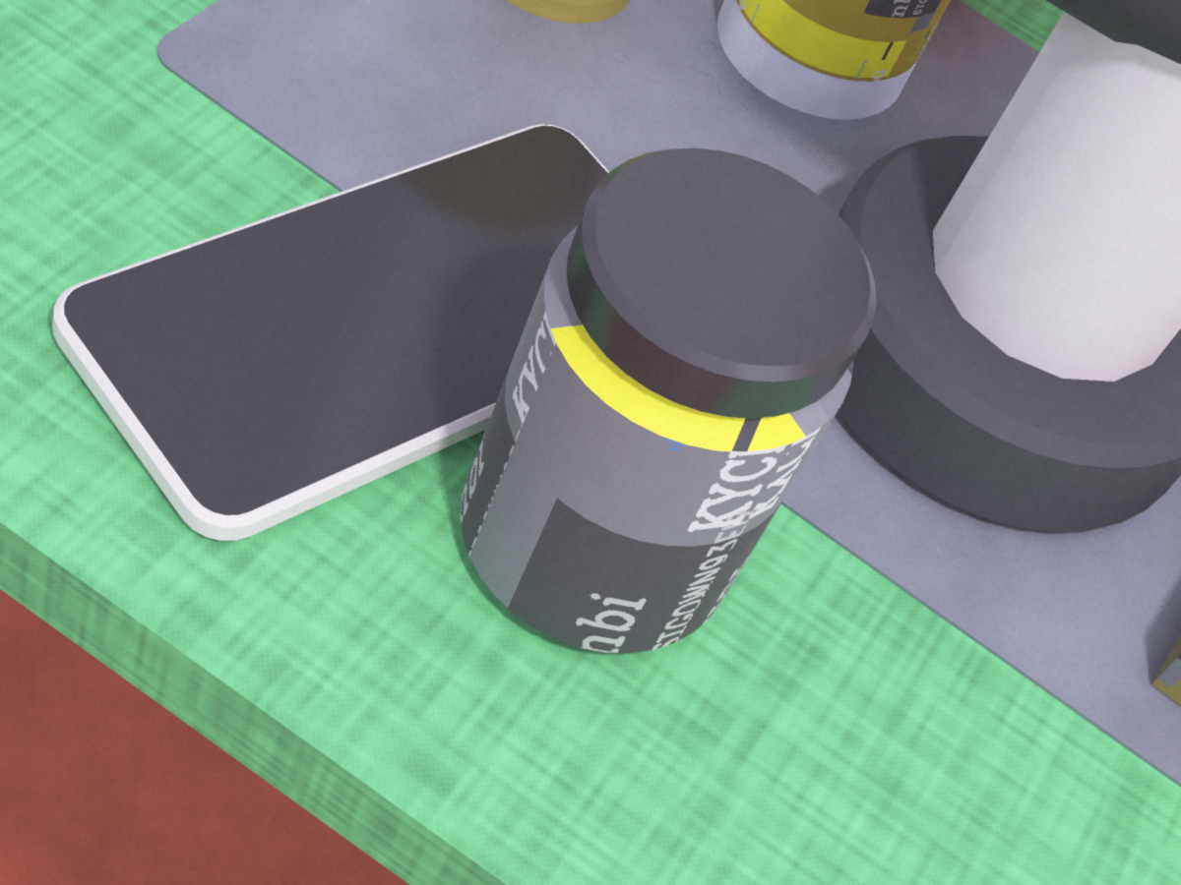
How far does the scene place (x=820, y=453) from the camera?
47.1 cm

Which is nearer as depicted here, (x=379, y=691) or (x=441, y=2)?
(x=379, y=691)

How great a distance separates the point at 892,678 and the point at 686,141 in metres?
0.17

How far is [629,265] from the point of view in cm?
35.1

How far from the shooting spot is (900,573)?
0.46 metres

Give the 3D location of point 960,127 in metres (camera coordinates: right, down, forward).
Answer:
(0.109, -0.093, 0.564)

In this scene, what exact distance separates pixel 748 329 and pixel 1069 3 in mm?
111

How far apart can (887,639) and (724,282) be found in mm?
124

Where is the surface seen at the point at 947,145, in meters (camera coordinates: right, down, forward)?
(0.093, -0.078, 0.501)

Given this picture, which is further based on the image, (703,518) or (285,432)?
(285,432)

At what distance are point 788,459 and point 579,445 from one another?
0.133 feet

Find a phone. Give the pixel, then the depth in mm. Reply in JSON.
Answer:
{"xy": [329, 330], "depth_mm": 441}

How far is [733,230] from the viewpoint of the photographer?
364mm

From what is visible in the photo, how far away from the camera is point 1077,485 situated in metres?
0.46

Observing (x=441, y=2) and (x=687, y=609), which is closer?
(x=687, y=609)

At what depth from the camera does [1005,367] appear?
456 mm

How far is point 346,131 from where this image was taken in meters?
0.49

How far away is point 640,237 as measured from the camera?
356mm
